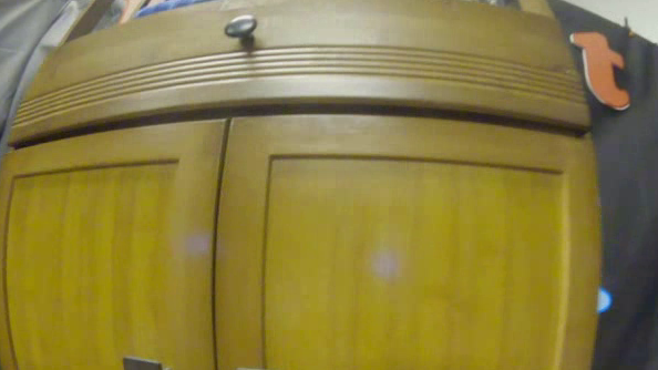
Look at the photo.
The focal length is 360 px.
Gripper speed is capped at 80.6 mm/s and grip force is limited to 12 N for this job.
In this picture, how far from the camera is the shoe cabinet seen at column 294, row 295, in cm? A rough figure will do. About 22 cm.
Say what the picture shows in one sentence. A wooden cabinet with a drawer above two doors, with an orange letter-shaped piece against a dark background on the right.
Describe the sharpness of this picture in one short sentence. The picture is somewhat soft and blurry.
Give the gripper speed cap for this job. 80.6 mm/s
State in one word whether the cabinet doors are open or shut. Shut
